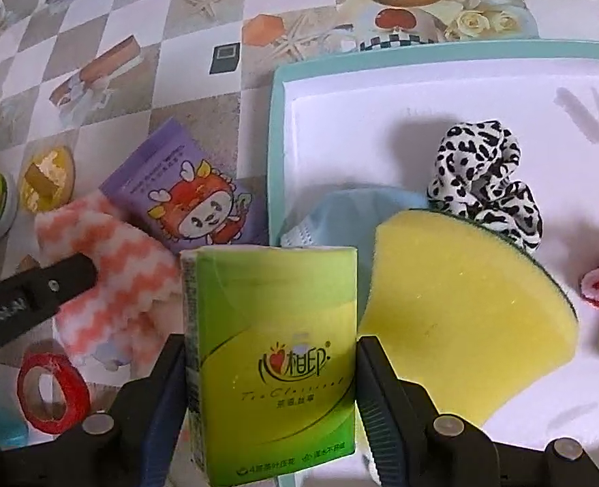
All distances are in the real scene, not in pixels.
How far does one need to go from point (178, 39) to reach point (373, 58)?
156 mm

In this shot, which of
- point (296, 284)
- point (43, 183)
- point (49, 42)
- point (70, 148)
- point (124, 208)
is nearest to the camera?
point (296, 284)

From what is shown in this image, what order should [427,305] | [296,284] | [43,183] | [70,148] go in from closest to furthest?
[296,284] → [427,305] → [43,183] → [70,148]

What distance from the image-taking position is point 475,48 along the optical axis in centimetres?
19.6

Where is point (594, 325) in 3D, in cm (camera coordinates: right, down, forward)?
(15.1, 4.2, 17.2)

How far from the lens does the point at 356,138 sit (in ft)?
0.732

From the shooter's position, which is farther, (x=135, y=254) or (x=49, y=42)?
(x=49, y=42)

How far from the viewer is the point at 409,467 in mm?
69

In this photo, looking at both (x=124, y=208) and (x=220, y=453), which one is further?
(x=124, y=208)

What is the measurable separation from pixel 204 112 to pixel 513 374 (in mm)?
226

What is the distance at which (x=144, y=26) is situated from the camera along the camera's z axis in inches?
11.40

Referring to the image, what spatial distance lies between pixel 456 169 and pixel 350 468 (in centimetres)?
14.9

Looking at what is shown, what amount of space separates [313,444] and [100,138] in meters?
0.257

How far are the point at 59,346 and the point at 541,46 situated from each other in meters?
0.349

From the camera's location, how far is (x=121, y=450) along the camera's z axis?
69mm

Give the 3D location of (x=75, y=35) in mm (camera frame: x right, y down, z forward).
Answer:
(-204, -194, 313)

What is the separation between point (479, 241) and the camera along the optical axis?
0.126 metres

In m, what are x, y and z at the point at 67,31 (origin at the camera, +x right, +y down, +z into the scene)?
(-0.219, -0.204, 0.319)

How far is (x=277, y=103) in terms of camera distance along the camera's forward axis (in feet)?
0.688

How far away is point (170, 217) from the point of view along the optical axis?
0.209 meters

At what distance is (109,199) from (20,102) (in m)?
0.203

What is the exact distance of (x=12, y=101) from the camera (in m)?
0.314

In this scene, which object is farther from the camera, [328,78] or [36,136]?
[36,136]
